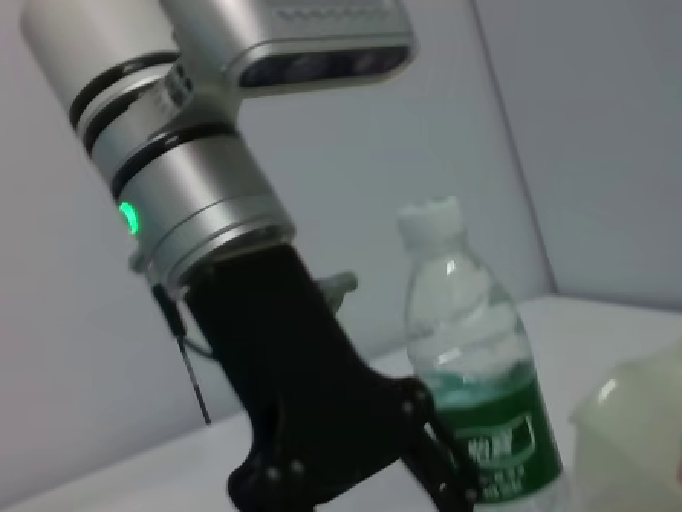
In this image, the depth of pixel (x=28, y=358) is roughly 80.1cm.
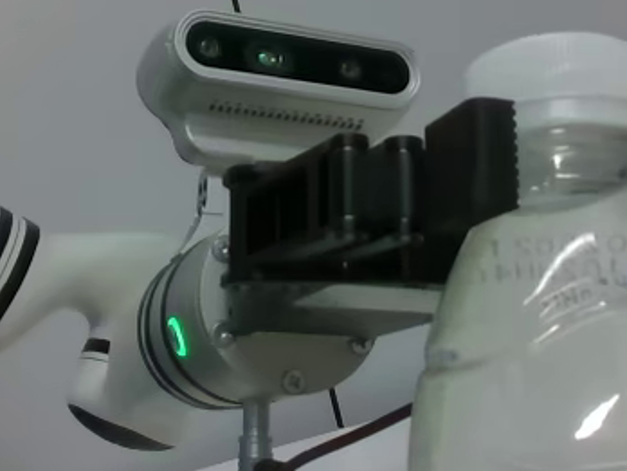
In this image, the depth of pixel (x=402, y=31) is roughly 77.4cm.
